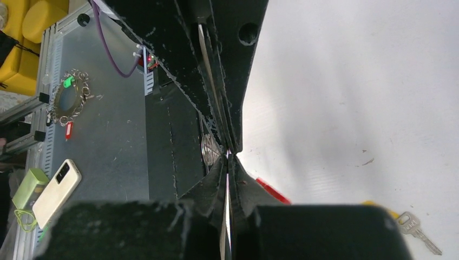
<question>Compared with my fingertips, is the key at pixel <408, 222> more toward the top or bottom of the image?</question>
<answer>bottom</answer>
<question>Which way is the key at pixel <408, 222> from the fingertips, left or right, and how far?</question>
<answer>right by 22.4 cm</answer>
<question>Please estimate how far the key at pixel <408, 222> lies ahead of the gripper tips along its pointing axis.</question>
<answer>approx. 1.5 cm</answer>
